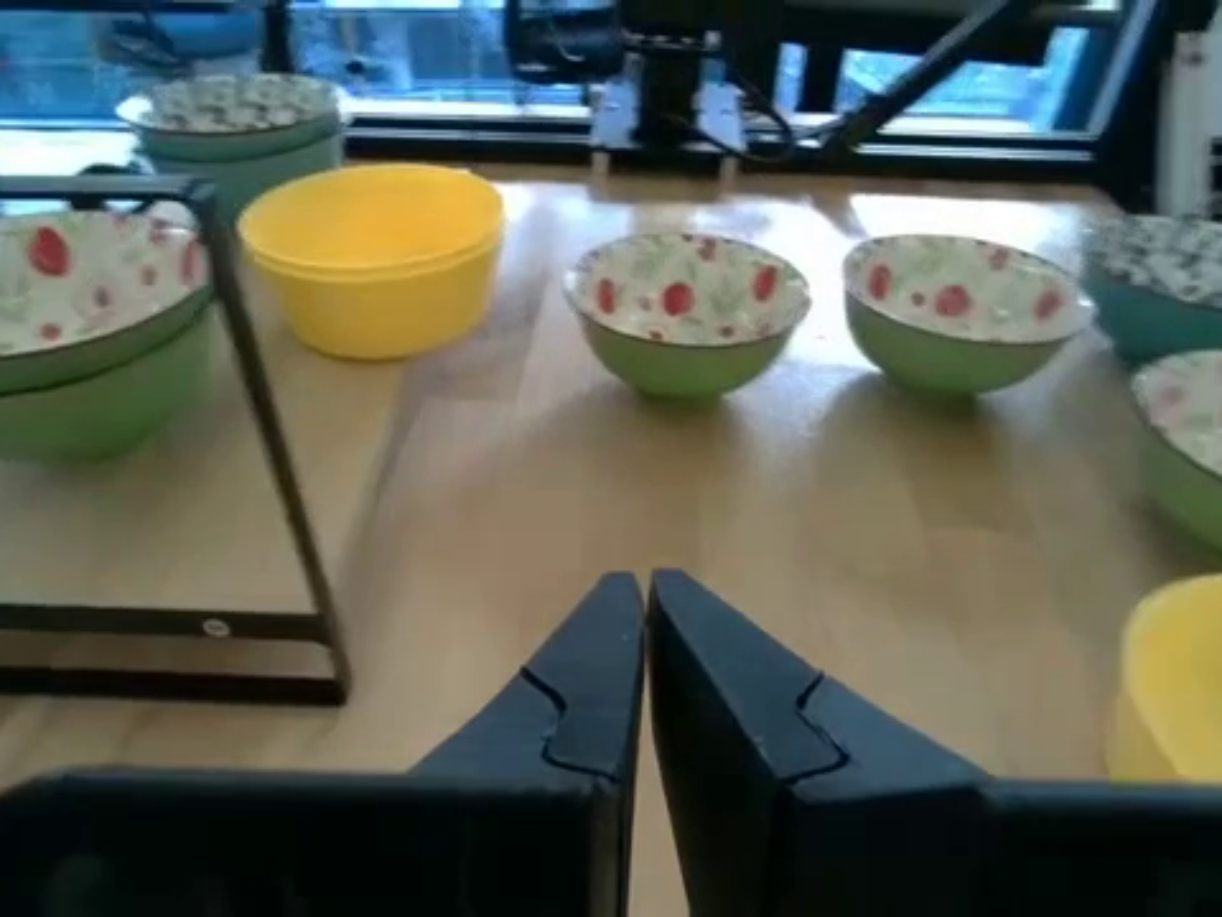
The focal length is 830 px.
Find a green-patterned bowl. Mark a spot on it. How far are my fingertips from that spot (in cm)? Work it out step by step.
Where the fingertips would meet: at (623, 610), depth: about 11.0 cm
Green-patterned bowl: at (966, 309), depth: about 44.9 cm
Forward = object depth - fingertip depth = 44.9 - 11.0 = 33.9 cm
Right of the fingertips: about 22.0 cm
Down from the fingertips: about -10.5 cm
Straight-line distance = sqrt(forward^2 + right^2 + down^2) = sqrt(33.9^2 + 22.0^2 + (-10.5)^2) = 41.8 cm
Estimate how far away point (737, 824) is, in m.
0.063
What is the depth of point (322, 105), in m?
0.495
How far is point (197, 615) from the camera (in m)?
0.259
